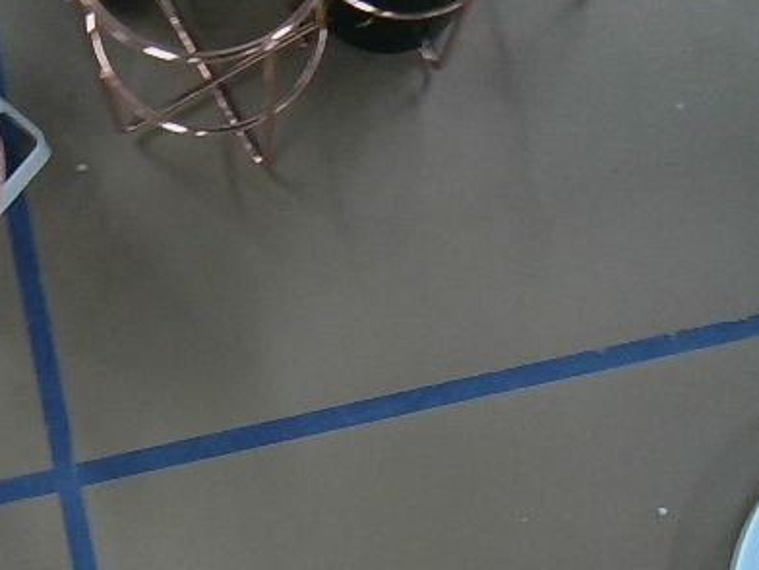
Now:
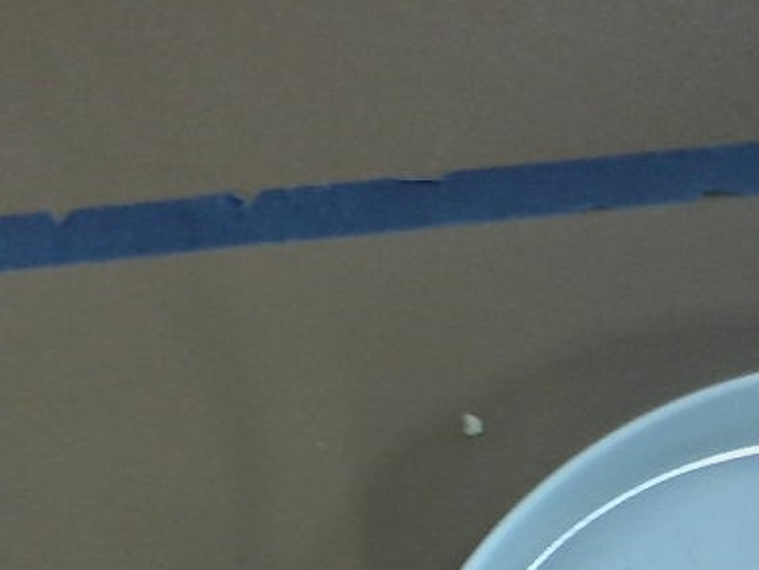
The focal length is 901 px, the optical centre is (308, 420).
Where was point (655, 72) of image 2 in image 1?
out of view
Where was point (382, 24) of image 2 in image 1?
[713, 259]
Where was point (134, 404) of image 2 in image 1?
[635, 423]
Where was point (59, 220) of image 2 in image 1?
[597, 352]
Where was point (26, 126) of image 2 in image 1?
[580, 316]
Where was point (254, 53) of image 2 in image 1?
[665, 277]
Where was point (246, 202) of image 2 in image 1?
[669, 337]
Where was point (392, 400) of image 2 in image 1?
[737, 411]
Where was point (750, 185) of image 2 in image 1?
out of view
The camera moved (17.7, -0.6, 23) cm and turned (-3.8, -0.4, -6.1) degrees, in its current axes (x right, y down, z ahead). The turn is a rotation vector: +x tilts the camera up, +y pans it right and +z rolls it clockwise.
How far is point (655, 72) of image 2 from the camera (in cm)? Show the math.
Same point in image 1: out of view, so can't triangulate
Depth ≈ 16.6 cm
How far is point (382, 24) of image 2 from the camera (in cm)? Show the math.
Same point in image 1: (713, 259)
Lens distortion: small
Without the rotation = (713, 259) rotated by (3.8, 0.4, 6.1) degrees = (744, 241)
Shift in x = 744 − 382 = 362 px
Pixels from centre = 744 − 308 = 436 px
Depth = (focal length × move right − pixels from centre × move ahead) ÷ shift = (901 × 17.7 − 436 × 23) ÷ 362 = (15947.7 − 10028) ÷ 362 = 5919.7 ÷ 362 = 16.4 cm
